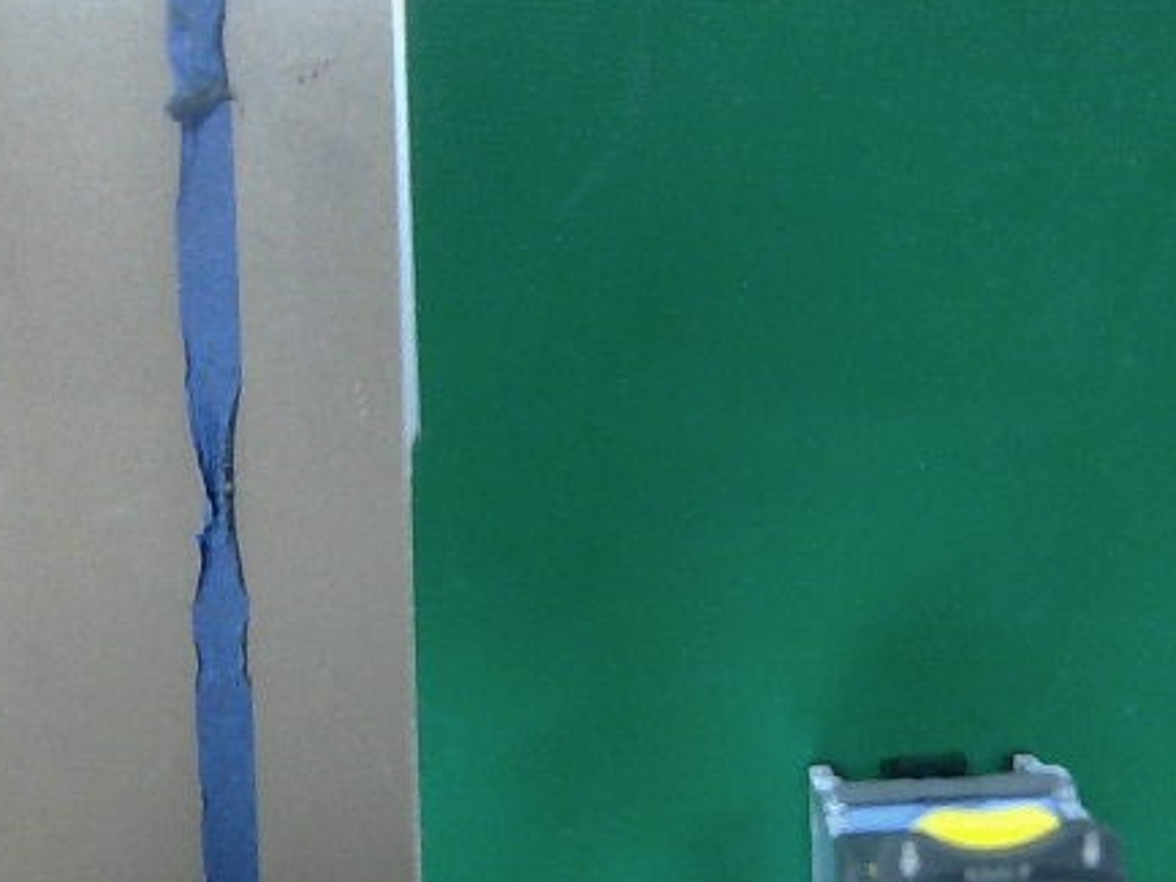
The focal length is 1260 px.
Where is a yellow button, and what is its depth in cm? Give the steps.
Location: (1003, 826)
Opposite edges: (922, 833), (1060, 823)
Size in pixels = √((1060 - 922)² + (833 - 823)²) = 138 px
Real size ≈ 1.5 cm
Distance from the camera = focal length · real size / size in pixels = 1260 · 1.5 / 138 = 13.7 cm
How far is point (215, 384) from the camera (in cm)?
21.8
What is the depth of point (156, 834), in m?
0.23
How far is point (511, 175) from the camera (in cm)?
14.5
